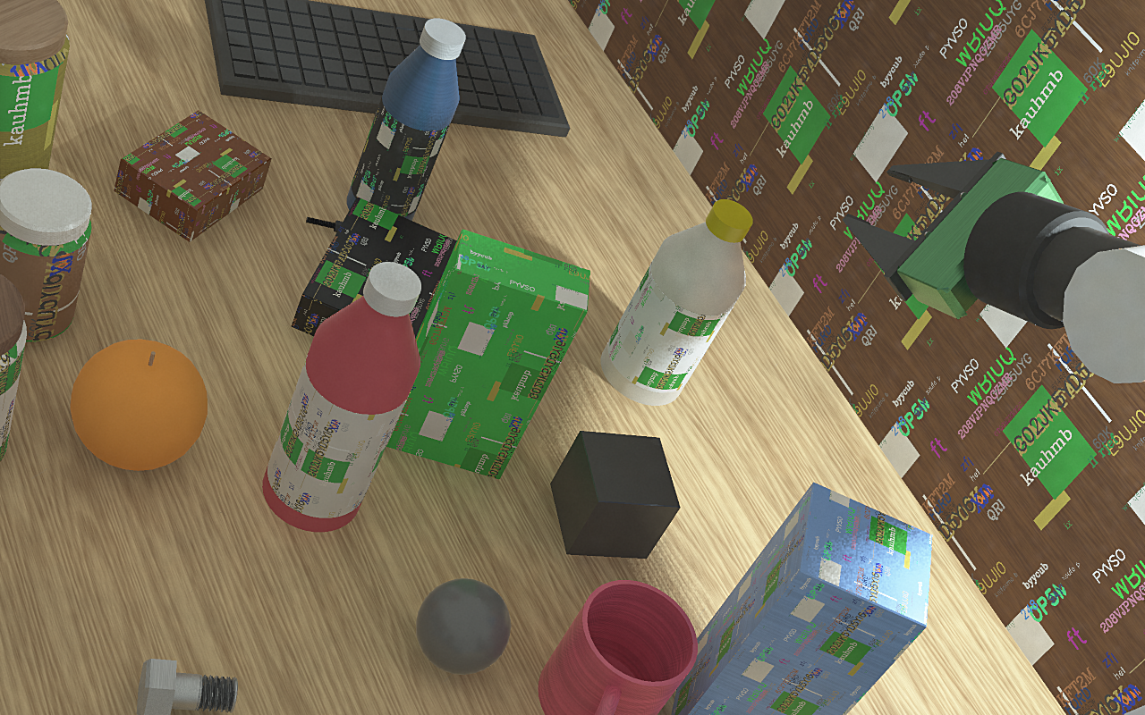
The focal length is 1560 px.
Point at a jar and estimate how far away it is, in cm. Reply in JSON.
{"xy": [44, 246], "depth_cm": 93.5}
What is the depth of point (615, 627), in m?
0.966
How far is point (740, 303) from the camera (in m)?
1.286
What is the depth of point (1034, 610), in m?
1.113
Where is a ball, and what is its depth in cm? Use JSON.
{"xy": [462, 626], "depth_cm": 90.1}
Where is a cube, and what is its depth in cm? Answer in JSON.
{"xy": [614, 495], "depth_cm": 100.3}
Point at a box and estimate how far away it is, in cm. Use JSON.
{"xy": [191, 175], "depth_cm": 110.5}
